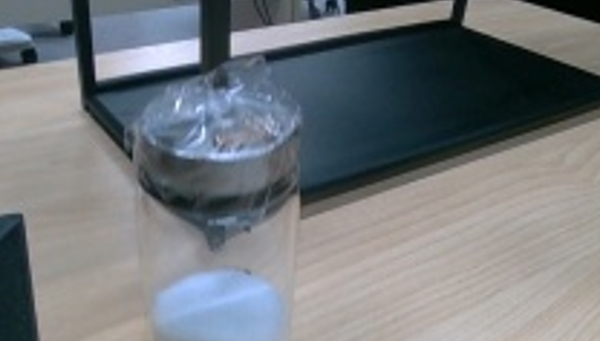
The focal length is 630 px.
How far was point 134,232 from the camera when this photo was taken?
1.102ft

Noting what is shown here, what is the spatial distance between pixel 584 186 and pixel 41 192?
1.123 ft

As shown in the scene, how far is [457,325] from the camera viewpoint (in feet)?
0.95

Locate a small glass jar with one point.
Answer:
(217, 247)

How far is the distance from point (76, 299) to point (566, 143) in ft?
1.19

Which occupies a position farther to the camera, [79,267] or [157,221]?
[79,267]

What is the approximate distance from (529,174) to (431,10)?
0.43m

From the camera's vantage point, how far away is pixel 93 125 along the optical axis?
1.487 feet

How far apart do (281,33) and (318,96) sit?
215 millimetres

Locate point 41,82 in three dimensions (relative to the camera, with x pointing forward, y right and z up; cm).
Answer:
(52.5, -22.0, 7.5)

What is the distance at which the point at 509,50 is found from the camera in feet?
2.12

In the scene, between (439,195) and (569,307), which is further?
(439,195)

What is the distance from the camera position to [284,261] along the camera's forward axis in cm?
24.1

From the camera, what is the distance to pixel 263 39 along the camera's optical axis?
66.7 centimetres

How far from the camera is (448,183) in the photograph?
1.341 feet

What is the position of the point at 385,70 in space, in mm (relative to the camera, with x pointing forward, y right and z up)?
(563, 74, 87)

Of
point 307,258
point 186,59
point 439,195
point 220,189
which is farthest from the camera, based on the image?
point 186,59

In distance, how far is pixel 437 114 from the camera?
0.48 m
